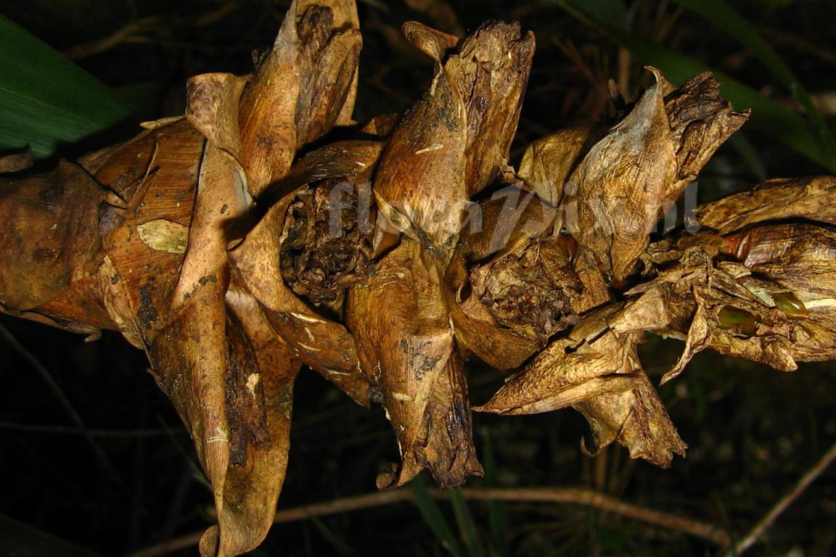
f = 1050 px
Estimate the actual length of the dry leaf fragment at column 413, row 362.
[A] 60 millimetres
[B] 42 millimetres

B

